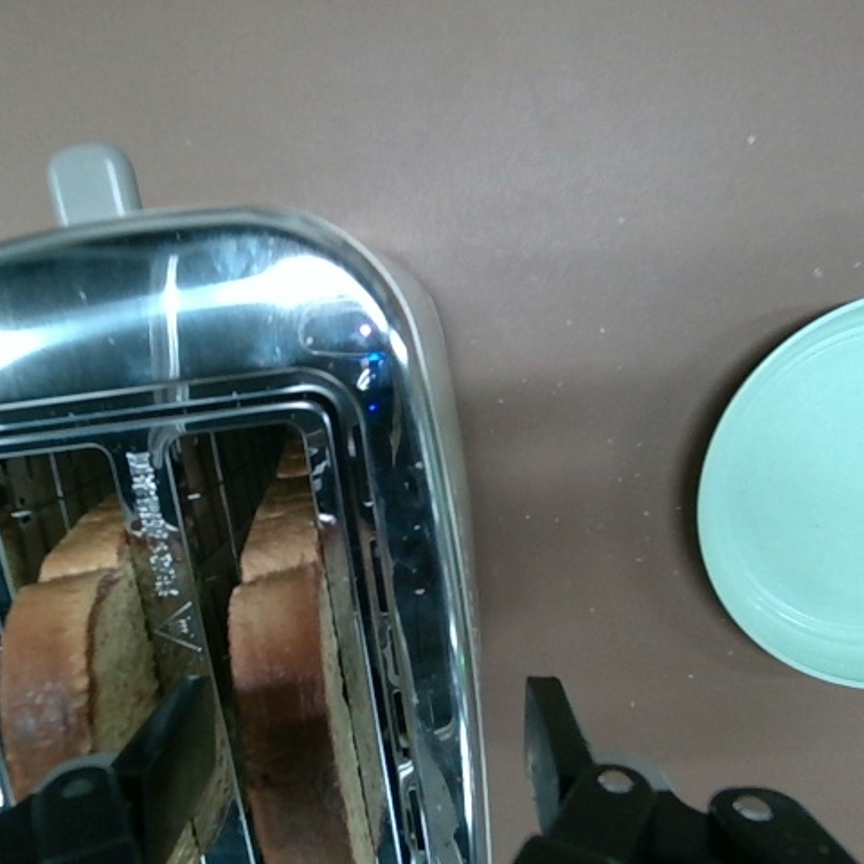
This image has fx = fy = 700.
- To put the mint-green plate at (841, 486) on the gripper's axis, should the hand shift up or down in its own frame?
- up
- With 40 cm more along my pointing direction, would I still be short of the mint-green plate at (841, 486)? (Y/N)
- N
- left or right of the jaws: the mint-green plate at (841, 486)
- right
